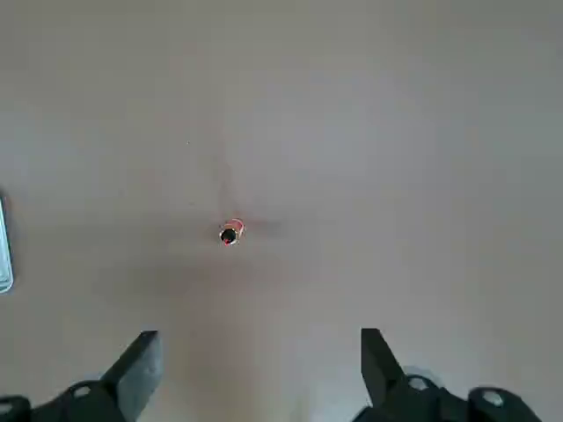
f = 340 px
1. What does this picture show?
A small red and silver object with a dark center sits on a plain greyish surface, with two black gripper fingers at the bottom and part of a pale bluish item at the left edge.
2. Tell me the along-axis distance from the gripper's tips to the point @ (230, 233). [inches] Digits only.
16.0
3. In this wrist-cam shot, is the point @ (230, 233) on the left or the right side of the fingers?
left
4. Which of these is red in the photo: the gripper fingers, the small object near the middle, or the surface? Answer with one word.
Object
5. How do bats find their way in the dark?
Many bats make high-pitched sounds and listen for the echoes.
